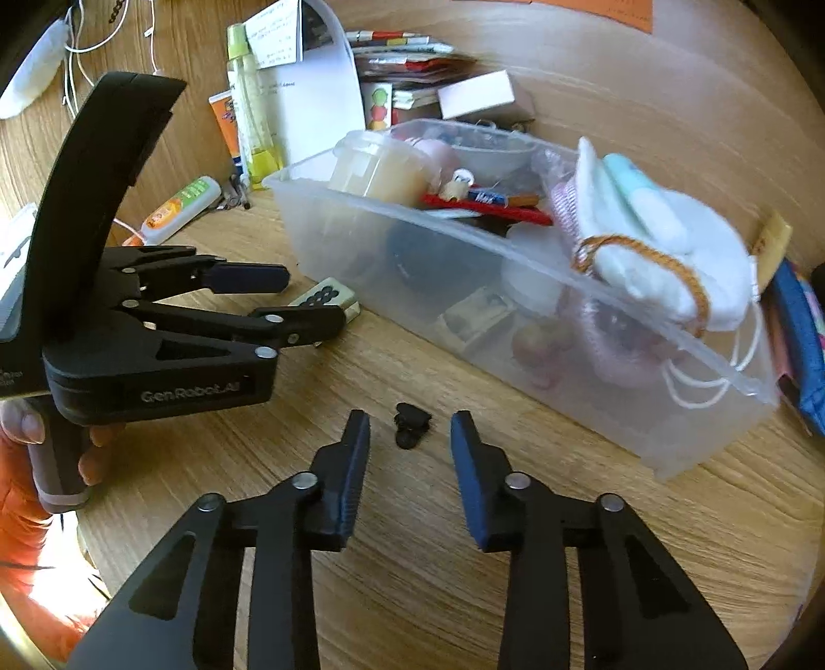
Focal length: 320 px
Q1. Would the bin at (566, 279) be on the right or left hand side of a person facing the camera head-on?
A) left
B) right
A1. A) left

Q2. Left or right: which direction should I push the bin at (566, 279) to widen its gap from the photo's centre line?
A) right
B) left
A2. A) right

